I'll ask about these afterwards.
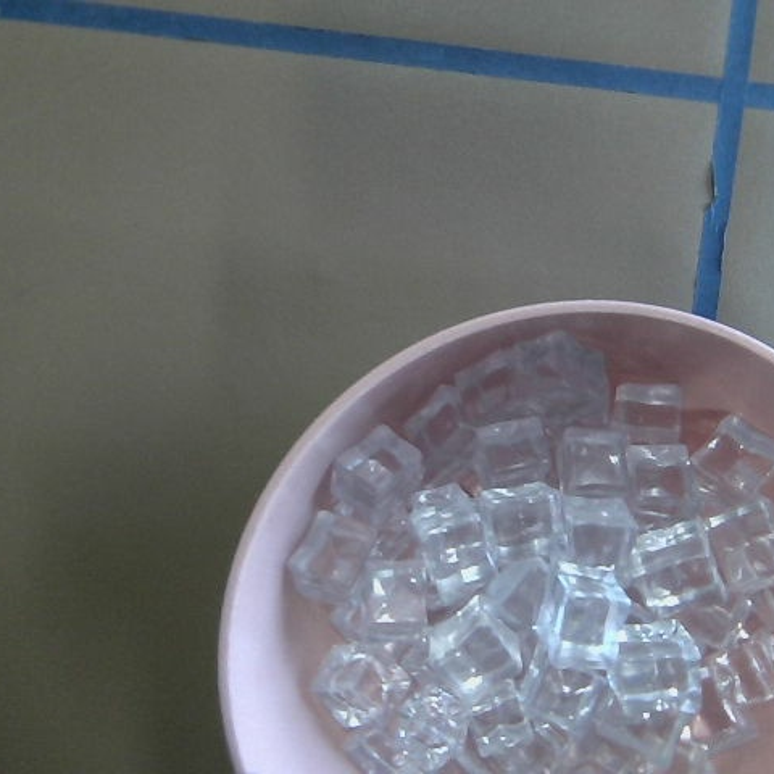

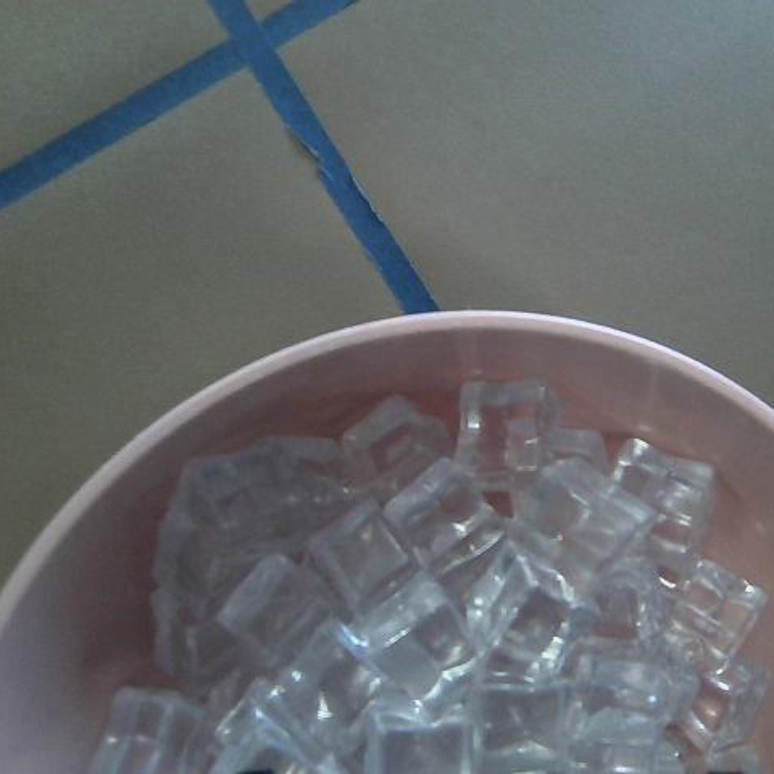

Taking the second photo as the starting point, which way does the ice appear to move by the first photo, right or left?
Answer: left
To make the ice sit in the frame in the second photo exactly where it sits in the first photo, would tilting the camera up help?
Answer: yes
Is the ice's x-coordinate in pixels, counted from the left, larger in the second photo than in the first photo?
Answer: yes
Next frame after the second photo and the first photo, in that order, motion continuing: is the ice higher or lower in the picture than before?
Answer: lower
